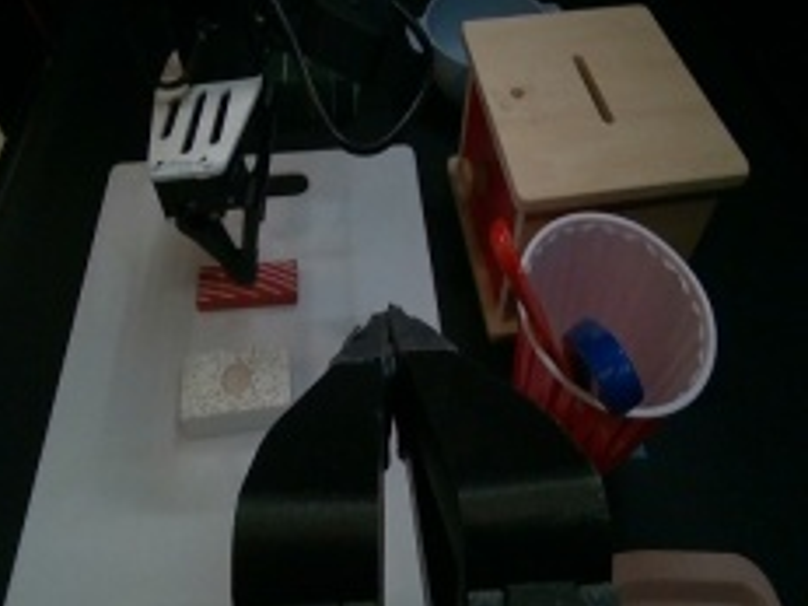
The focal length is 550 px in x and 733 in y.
how far away is the white speckled block at pixel [222, 390] from the camera in this shot
Answer:
About 36.6 centimeters.
how big is the white speckled block at pixel [222, 390] lengthwise
Answer:
About 6.9 centimeters.
